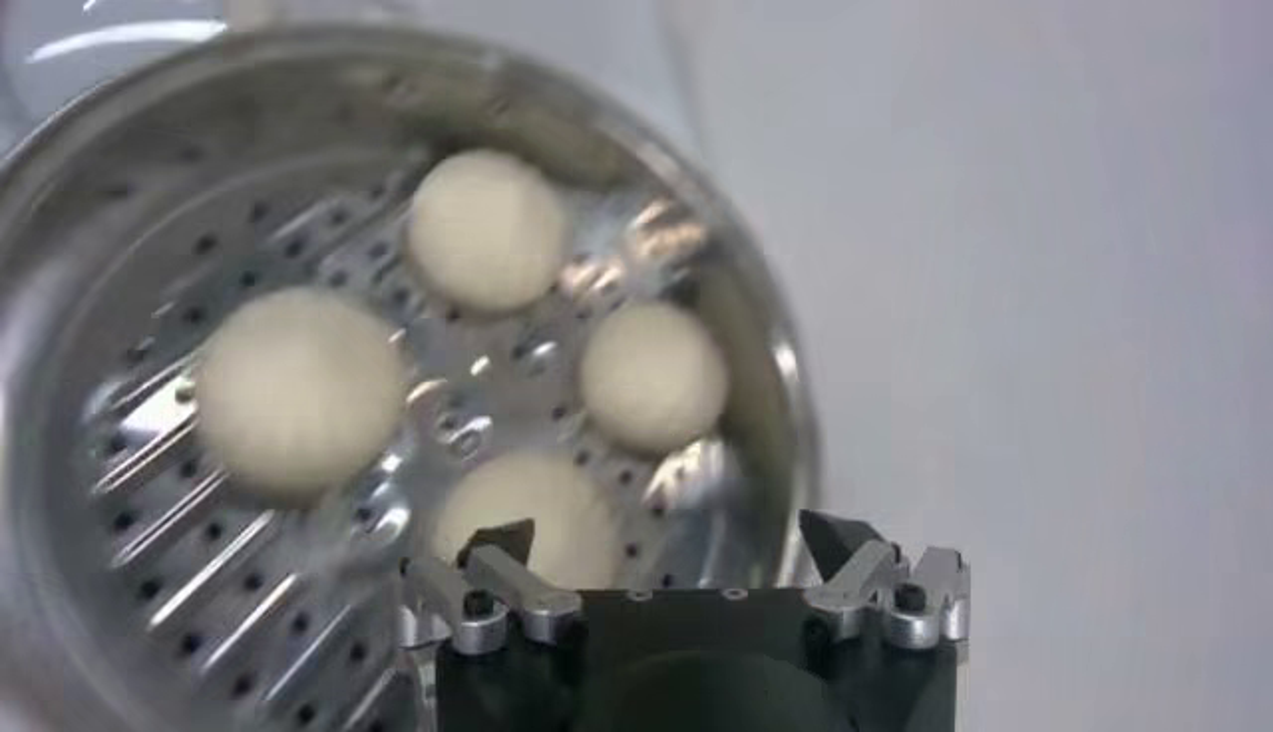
Prompt: Hey, how wide's the baozi? [cm] Answer in JSON.
Response: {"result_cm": 6.6}

Prompt: At what distance from the camera does the tray appear? [cm] Answer in JSON.
Response: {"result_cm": 23.5}

Prompt: How far are the baozi at pixel column 655, row 374 and the tray at pixel column 219, row 567 from each other? [cm] Answer in JSON.
Response: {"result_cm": 18.5}

